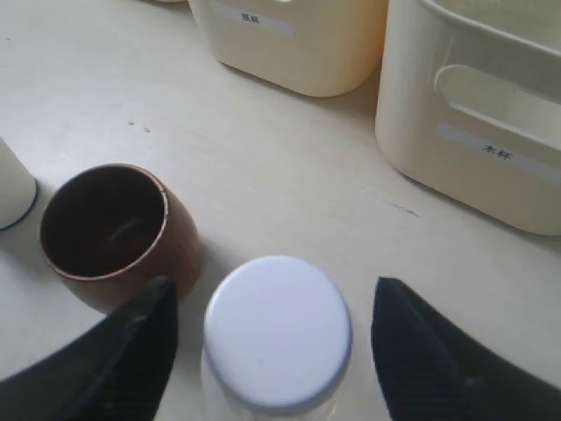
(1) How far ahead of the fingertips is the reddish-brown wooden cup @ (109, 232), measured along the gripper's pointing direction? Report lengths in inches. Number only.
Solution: 5.4
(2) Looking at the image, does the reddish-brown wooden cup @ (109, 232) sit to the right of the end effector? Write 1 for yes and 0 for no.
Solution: 0
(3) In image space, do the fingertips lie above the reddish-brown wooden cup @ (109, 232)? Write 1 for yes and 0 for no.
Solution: 0
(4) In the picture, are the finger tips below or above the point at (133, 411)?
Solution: above
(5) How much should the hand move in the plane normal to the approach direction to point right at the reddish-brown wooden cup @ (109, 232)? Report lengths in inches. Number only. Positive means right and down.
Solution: (-4.0, 1.7)
